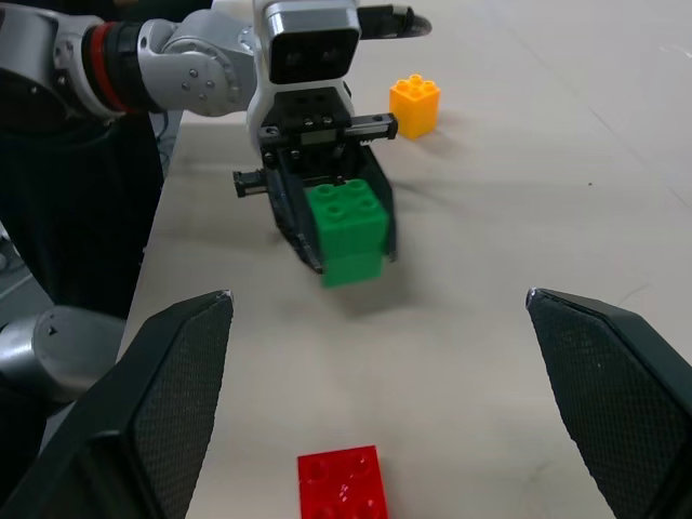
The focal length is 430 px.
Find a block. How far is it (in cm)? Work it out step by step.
Pixel: (414, 96)
Edge pixels: (412, 139), (416, 75)
Size in pixels = sqrt((416 - 412)^2 + (139 - 75)^2) = 64 px
Actual size: about 5.2 cm
Depth = focal length * actual size / size in pixels = 430 * 5.2 / 64 = 34.9 cm
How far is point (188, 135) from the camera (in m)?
0.376
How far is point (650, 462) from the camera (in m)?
0.064
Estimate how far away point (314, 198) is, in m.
0.220
